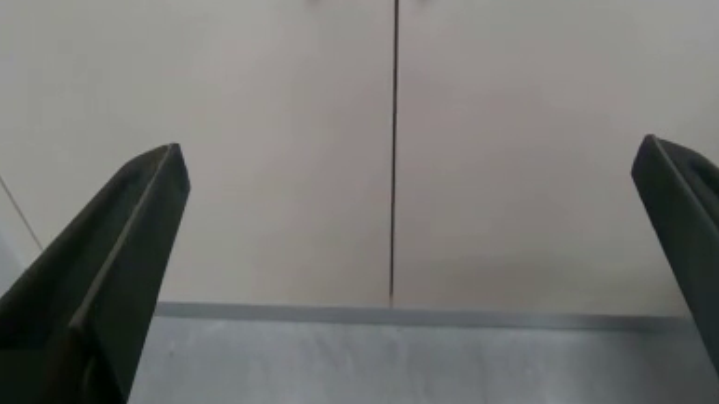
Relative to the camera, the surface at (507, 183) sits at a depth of 0.570 m.
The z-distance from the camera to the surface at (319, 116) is 0.518 m.
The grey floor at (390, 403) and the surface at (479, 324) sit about 0.161 m from each other.
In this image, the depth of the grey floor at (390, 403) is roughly 0.752 m.
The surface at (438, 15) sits 0.447 m from the camera.
